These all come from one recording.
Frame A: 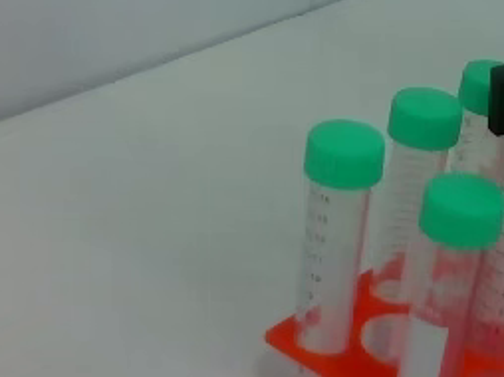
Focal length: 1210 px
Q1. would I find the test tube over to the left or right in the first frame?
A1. right

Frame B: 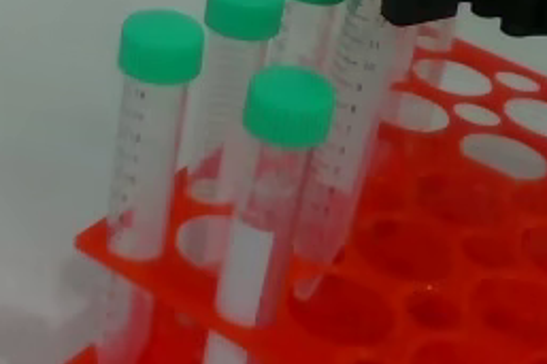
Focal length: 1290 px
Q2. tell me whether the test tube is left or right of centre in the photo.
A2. left

